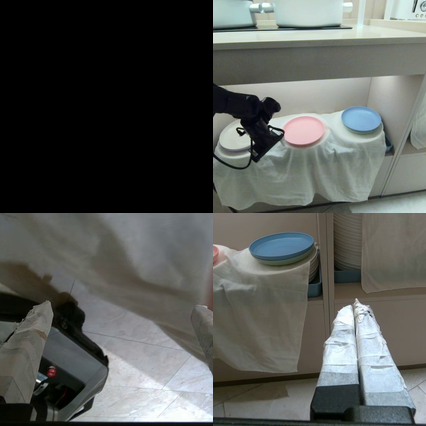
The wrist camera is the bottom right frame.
Input: Is point [423, 401] less than 100 cm away from where the picture was taken?
Output: yep
Input: the camera and point [284, 226] less than 120 cm apart?
Output: yep
Input: So how far is point [222, 399] from point [273, 280]? (in centimetres) Roughly is fine. Tell me briefly.
Output: My estimate is 55 cm.
Input: From the camera's point of view, is point [222, 399] or point [236, 341] farther away? Tell me briefly.
Output: Point [222, 399], by depth.
Input: Depth of point [227, 414] from the viewer? (in centimetres) Roughly is fine. Tell me briefly.
Output: About 73 cm from the camera.
Input: Given point [273, 280] and point [281, 229], return the one closer to the camera. Tell me briefly.
Output: Pretty sure it's point [273, 280].
